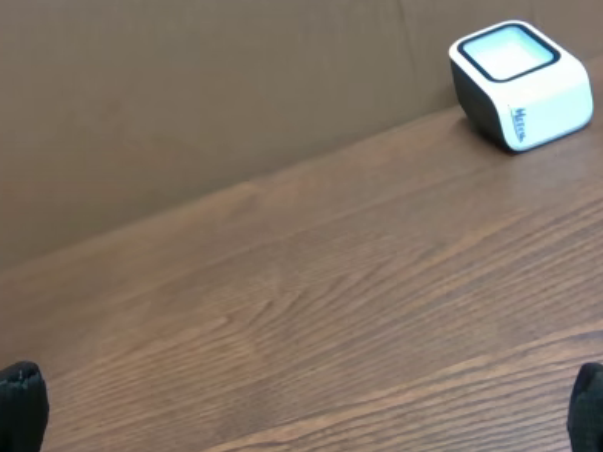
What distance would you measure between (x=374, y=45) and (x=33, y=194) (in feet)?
1.558

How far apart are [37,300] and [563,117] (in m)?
0.575

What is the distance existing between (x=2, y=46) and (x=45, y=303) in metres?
0.295

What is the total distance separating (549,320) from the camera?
30.2cm

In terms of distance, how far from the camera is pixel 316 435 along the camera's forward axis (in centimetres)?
29.1

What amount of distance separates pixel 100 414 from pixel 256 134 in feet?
1.225

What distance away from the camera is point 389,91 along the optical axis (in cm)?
60.9

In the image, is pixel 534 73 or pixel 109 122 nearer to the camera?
pixel 534 73

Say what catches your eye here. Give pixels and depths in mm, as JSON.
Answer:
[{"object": "cardboard wall", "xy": [114, 74], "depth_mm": 580}]

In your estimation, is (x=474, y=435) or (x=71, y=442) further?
(x=71, y=442)

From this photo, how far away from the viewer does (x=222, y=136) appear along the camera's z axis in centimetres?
62.4

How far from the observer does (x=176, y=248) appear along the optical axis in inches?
21.45

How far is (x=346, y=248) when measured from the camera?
17.21 inches

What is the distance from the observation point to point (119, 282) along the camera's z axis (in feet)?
1.720

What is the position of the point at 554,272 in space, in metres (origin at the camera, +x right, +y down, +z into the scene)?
(0.168, 0.031, 0.332)

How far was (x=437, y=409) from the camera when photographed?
278 mm

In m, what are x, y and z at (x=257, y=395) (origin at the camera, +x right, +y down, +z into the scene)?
(-0.029, 0.111, 0.330)

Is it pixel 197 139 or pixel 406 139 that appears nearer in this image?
pixel 406 139
